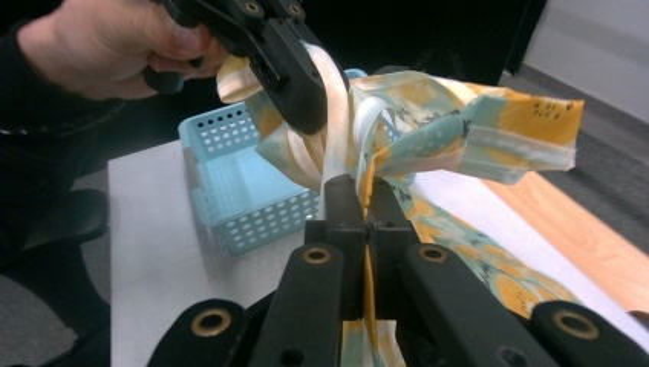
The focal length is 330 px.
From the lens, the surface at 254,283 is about 39.6 cm away.
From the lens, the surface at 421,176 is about 48.5 cm away.
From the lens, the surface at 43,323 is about 101.4 cm away.
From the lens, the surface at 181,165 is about 54.4 cm away.
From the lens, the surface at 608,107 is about 138.1 cm away.
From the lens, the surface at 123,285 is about 40.8 cm away.
